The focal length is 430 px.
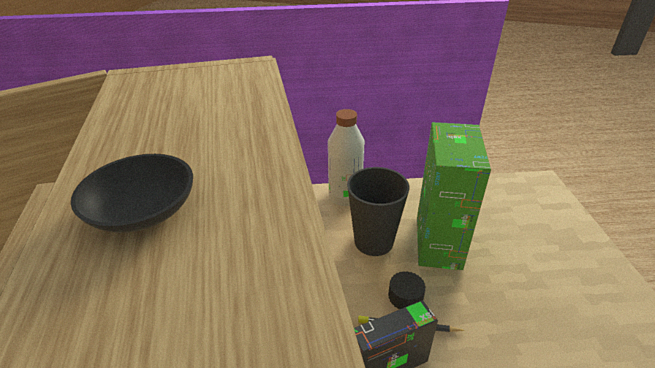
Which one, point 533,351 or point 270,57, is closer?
point 533,351

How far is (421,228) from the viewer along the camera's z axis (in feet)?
1.899

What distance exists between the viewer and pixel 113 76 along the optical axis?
1.693 feet

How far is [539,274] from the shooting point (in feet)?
1.863

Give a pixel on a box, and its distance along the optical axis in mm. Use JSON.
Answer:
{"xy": [398, 338], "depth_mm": 412}

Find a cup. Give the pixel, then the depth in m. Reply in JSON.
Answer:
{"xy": [376, 217], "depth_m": 0.540}

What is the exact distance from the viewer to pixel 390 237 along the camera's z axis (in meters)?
0.576

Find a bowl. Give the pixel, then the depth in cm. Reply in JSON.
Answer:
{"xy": [133, 193], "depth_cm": 33.1}

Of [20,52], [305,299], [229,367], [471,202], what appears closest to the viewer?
[229,367]

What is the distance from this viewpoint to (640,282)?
0.555 meters

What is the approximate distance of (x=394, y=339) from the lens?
16.13 inches

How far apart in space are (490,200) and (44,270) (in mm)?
610

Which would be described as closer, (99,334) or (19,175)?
(99,334)

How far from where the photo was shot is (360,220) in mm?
556

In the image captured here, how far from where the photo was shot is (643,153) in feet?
6.377

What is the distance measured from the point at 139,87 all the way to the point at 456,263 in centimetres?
45.2

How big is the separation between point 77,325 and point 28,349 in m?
0.025

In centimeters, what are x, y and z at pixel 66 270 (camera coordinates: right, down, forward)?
(-16.9, 5.6, 27.6)

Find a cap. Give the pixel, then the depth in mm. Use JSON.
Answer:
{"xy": [406, 289], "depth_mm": 524}

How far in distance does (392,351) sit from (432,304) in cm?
12.9

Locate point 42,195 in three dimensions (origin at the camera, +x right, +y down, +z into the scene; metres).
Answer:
(-0.225, 0.009, 0.337)
